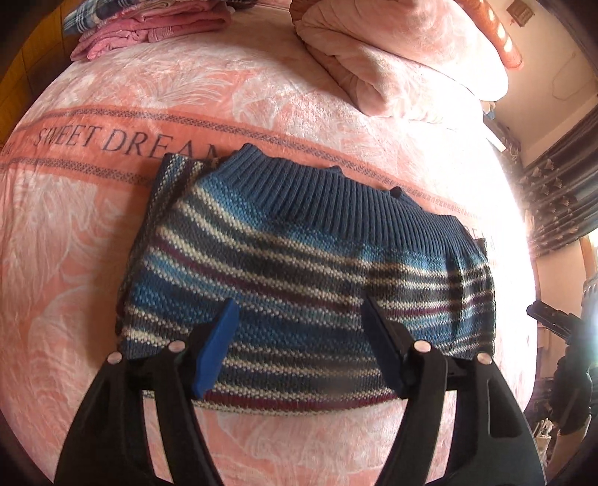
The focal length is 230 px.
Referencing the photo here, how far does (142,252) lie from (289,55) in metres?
0.519

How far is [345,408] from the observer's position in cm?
18.2

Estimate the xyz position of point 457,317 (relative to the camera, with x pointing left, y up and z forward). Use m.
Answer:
(-0.229, -0.104, 0.264)

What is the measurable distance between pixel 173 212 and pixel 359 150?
0.296 meters

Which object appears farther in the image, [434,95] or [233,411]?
[434,95]

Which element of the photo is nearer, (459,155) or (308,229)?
(308,229)

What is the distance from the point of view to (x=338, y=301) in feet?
0.691

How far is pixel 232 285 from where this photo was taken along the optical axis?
0.190 m

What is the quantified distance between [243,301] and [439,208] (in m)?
0.388

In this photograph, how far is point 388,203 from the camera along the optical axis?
0.276m

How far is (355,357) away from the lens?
200mm

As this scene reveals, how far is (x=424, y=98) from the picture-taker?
1.184ft

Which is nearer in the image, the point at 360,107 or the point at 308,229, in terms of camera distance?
the point at 308,229

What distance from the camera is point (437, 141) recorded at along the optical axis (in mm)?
482

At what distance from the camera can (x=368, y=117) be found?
0.401m

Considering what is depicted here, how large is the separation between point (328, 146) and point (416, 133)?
29.6 centimetres

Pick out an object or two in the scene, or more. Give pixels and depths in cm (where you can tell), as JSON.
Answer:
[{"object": "pink blanket", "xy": [75, 243]}, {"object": "folded striped sweater", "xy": [299, 261], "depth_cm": 21.2}]

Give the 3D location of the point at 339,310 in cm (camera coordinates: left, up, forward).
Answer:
(-3.8, -6.1, 20.8)
